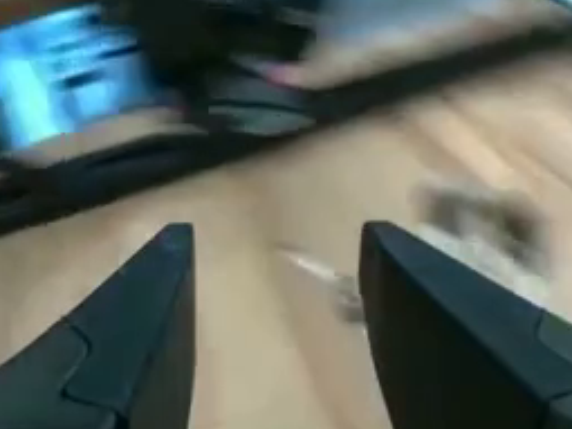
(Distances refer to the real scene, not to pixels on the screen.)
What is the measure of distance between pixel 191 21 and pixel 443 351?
38.2cm

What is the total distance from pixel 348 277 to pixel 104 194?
255 millimetres

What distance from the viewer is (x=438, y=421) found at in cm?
8.5

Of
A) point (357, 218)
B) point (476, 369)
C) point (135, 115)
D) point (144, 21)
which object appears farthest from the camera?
point (135, 115)

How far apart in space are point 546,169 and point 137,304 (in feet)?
1.65

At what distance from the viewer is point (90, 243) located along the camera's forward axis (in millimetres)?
594

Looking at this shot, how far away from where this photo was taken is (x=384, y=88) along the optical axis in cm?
67.0

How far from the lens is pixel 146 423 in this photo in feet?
0.22

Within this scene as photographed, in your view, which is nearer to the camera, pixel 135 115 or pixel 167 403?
pixel 167 403

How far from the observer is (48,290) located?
548 millimetres

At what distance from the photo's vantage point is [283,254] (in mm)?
522

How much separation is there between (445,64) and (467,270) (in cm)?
62.4

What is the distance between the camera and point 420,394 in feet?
0.29

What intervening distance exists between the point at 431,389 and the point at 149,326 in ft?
0.11

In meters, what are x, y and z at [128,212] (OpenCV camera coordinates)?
(-0.136, -0.003, 0.622)

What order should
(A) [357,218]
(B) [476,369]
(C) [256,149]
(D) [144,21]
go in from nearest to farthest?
(B) [476,369], (D) [144,21], (A) [357,218], (C) [256,149]

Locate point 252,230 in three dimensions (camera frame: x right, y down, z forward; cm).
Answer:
(-2.7, 1.1, 55.7)

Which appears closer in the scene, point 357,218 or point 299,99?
point 357,218

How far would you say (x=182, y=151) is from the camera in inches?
25.68

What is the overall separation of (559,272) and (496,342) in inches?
15.80

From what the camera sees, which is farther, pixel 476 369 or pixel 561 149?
pixel 561 149

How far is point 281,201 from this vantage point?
1.907 ft

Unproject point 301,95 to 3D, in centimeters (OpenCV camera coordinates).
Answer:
(1.4, -11.4, 68.7)
